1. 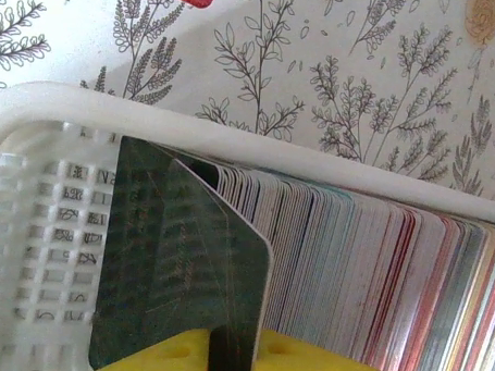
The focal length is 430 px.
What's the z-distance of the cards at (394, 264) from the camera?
14.0 centimeters
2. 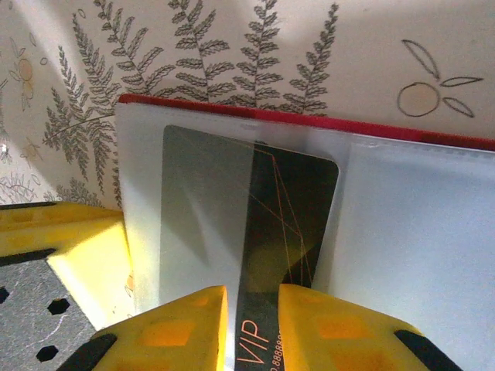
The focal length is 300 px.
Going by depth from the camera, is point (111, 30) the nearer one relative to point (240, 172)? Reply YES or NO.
NO
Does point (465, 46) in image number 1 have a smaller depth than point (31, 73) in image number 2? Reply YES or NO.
NO
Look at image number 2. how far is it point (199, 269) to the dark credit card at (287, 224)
4.2 centimeters
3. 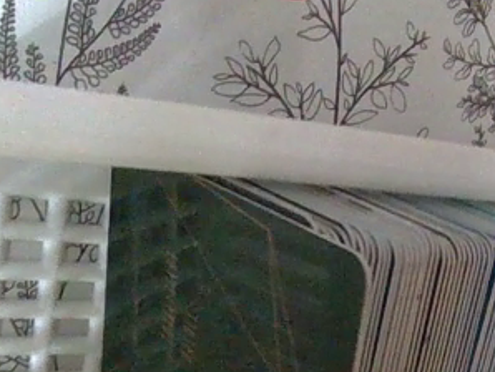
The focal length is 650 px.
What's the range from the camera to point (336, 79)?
13.1 centimeters
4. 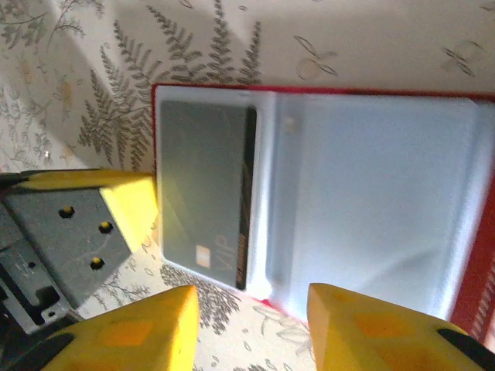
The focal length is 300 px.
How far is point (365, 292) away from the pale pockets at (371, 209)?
3.4 centimeters
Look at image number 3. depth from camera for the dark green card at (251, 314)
8.5 centimeters
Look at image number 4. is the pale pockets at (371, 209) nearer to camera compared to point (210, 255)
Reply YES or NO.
YES
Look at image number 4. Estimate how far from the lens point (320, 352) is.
8.2 centimeters
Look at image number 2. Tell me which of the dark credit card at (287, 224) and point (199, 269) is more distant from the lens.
point (199, 269)
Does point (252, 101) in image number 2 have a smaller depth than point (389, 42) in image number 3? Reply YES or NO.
YES
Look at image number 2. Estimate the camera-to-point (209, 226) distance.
10.2 centimeters
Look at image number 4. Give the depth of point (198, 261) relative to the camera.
15.6 centimeters
